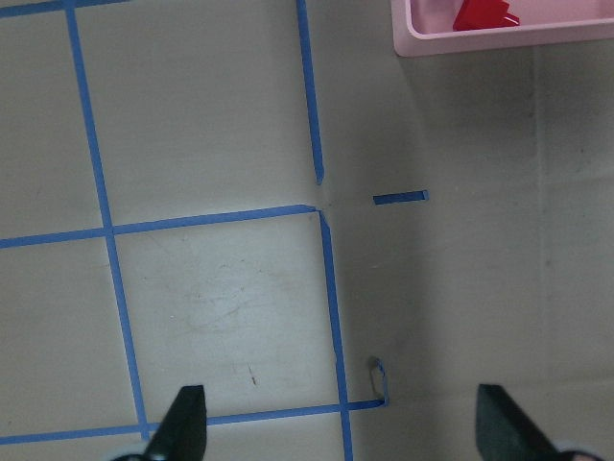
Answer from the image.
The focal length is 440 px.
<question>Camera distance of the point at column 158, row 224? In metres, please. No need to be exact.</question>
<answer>It's 0.50 metres away.</answer>
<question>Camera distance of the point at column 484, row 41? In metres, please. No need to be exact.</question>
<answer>It's 0.41 metres away.</answer>
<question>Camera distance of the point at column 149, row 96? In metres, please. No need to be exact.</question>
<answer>It's 0.48 metres away.</answer>
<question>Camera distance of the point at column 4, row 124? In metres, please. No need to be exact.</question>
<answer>It's 0.48 metres away.</answer>
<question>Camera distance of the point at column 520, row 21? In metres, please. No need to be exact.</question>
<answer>It's 0.45 metres away.</answer>
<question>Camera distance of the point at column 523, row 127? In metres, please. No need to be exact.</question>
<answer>It's 0.48 metres away.</answer>
